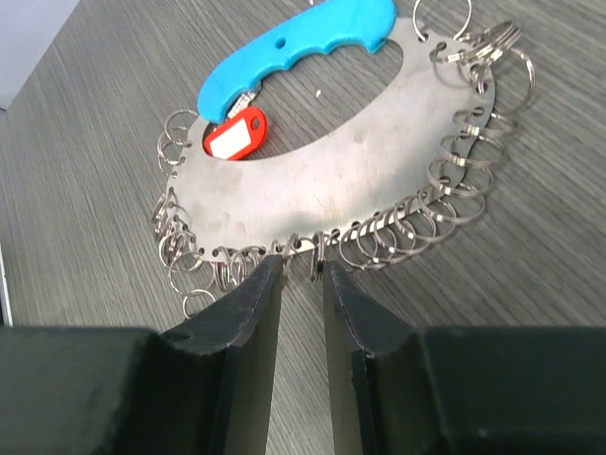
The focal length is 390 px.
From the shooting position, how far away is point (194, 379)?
0.158ft

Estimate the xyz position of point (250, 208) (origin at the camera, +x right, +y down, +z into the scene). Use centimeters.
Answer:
(-2.5, -0.9, 18.9)

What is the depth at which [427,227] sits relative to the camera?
14.6cm

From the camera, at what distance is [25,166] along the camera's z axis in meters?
0.342

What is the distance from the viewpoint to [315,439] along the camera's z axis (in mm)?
153

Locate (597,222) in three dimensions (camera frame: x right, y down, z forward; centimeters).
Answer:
(9.2, -0.2, 11.9)

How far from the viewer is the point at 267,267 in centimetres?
13.3

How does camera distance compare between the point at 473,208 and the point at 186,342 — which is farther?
the point at 473,208

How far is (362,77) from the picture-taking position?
0.574 ft

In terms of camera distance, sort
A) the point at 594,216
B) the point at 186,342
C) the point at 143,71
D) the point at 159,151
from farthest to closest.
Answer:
the point at 143,71, the point at 159,151, the point at 594,216, the point at 186,342

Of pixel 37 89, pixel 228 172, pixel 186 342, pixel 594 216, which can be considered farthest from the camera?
pixel 37 89

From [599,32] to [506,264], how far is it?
0.279ft

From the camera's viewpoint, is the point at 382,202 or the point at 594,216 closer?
the point at 594,216

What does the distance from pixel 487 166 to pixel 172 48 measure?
219 millimetres

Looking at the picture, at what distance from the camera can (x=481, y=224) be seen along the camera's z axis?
13.6 centimetres

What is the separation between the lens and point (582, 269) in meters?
0.118

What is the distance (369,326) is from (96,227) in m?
0.239

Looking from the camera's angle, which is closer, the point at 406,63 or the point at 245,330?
the point at 245,330

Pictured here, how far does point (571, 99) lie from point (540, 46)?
24 mm

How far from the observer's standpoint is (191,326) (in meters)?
0.083

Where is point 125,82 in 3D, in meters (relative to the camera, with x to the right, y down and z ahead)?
(-0.131, -0.106, 0.282)

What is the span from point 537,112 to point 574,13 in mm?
38

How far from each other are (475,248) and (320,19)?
0.132 m
